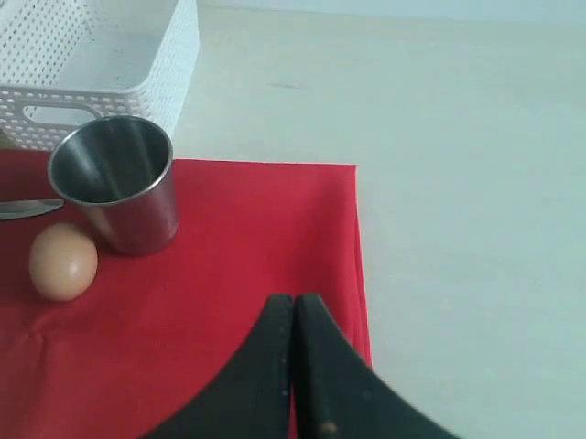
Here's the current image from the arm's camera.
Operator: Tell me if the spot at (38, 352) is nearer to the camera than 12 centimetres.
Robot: no
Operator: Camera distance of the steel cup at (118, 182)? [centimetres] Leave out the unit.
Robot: 35.1
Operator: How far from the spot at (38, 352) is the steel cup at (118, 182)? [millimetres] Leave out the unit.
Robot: 129
